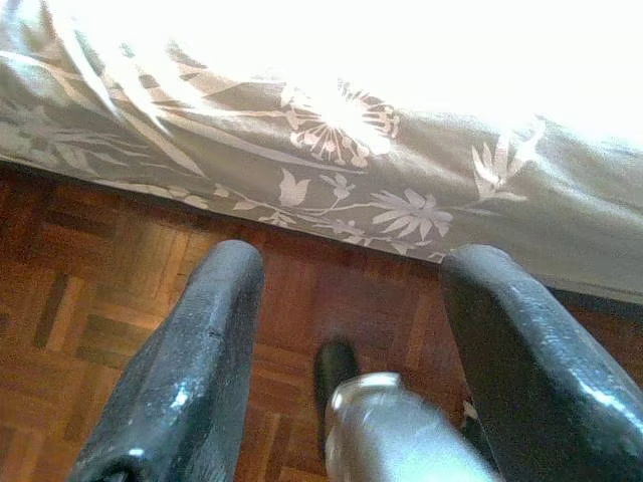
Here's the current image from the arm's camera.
distance from camera to the point at column 30, row 431? I need it in cm.
67.6

Checking: how far is the point at column 468, row 155 from my camera right now? I need it in cm.
29.8

the depth at the point at column 385, row 210? I need it in cm.
37.3

From the point at column 468, row 155, how far is the point at column 50, row 425? I need it in cm.
76.8

Guess how far the point at column 557, row 358 is from the lens. I need it in cm.
6.0

From the point at column 30, row 431, how far is the point at column 385, row 210? I need it in cm.
70.9

Find the distance between the point at column 92, row 144 and the camera. I need it in cm.
37.2

